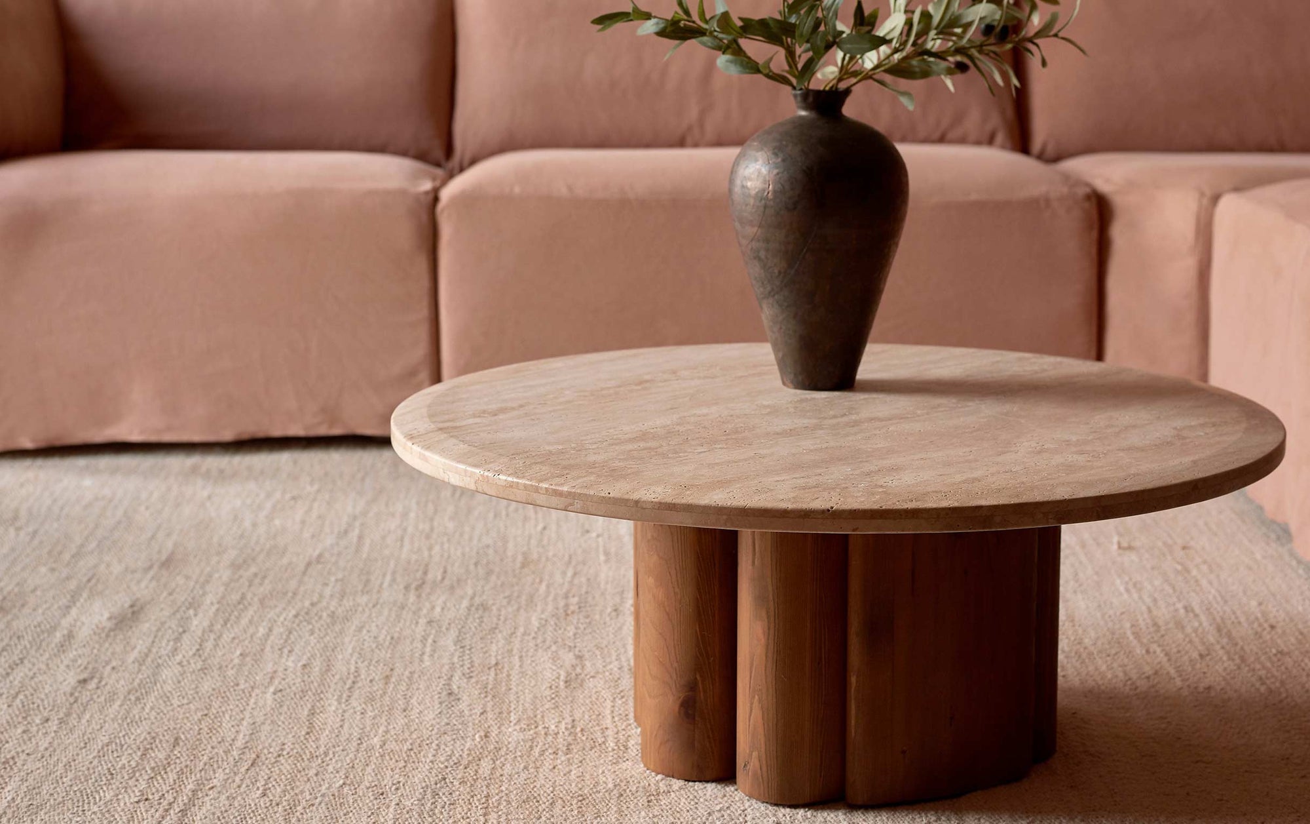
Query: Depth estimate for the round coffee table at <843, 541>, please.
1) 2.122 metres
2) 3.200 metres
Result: 1) 2.122 metres
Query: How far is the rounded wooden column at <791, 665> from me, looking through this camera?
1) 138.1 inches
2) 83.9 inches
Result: 2) 83.9 inches
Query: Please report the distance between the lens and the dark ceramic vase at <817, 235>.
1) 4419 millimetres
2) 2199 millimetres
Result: 2) 2199 millimetres
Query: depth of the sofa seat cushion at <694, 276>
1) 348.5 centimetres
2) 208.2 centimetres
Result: 1) 348.5 centimetres
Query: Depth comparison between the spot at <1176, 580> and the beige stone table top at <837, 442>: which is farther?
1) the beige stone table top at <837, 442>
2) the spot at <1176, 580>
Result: 2) the spot at <1176, 580>
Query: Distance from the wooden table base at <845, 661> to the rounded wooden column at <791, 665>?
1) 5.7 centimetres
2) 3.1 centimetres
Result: 1) 5.7 centimetres
